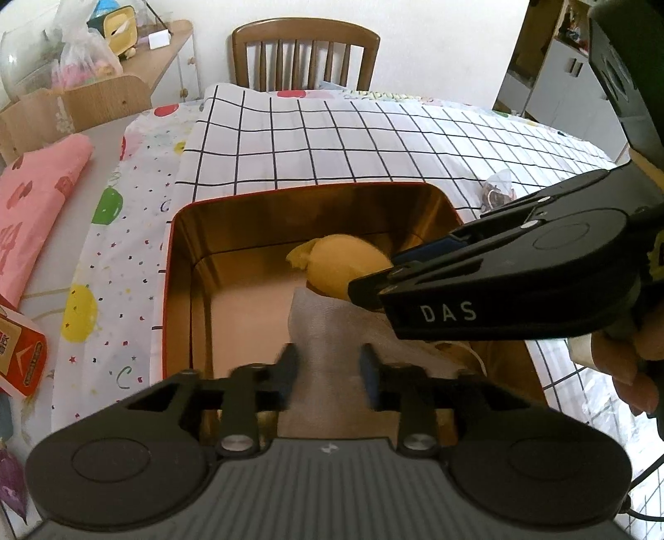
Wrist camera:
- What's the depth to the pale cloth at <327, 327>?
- 0.156 m
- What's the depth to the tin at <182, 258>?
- 0.174 m
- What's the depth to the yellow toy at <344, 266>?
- 0.184 m
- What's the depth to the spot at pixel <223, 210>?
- 0.184 m
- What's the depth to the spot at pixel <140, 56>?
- 0.484 m
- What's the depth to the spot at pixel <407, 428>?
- 0.065 m
